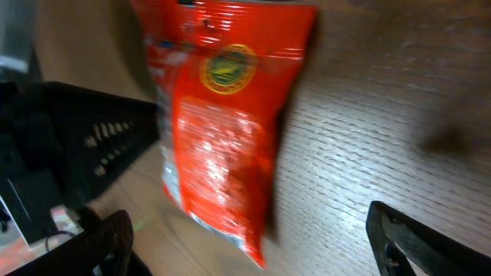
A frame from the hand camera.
Give the distance from the end effector fingertips to the orange snack packet. Measure in inches. Return JSON. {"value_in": 3.0}
